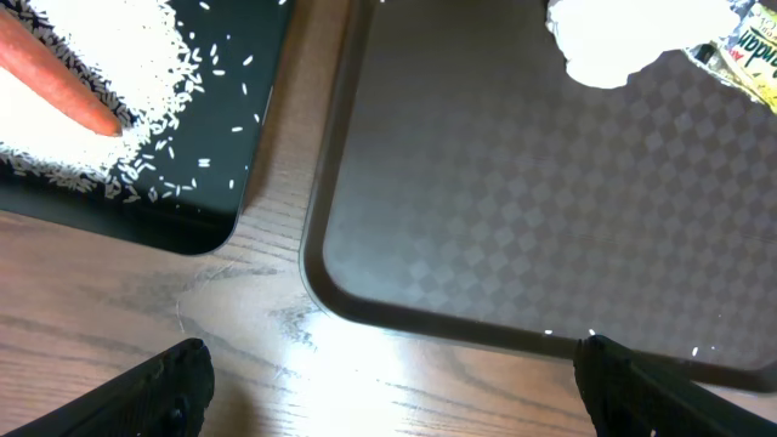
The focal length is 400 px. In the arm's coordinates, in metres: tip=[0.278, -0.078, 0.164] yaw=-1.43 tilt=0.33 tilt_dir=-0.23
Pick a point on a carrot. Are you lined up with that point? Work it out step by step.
Carrot: pixel (30, 62)
Going straight down, the gripper lands at: (358, 230)
Gap right in the picture ≈ -0.176 m
Gap up in the picture ≈ 0.099 m
Picture right, in the arm's axes = (cos(yaw), sin(yaw)) = (cos(-1.43), sin(-1.43)) = (0.140, -0.990)
Picture up, in the arm's axes = (-sin(yaw), cos(yaw)) = (0.990, 0.140)
Move = gap right × picture right + gap up × picture up = -0.176 × (0.140, -0.990) + 0.099 × (0.990, 0.140) = (0.073, 0.188) m
Goal = tip + move = (0.278, -0.078) + (0.073, 0.188) = (0.351, 0.110) m
Length of the move = √(0.073² + 0.188²) = 0.202 m
Lined up (within 0.02 m)? 0.202 ≥ 0.02, so no
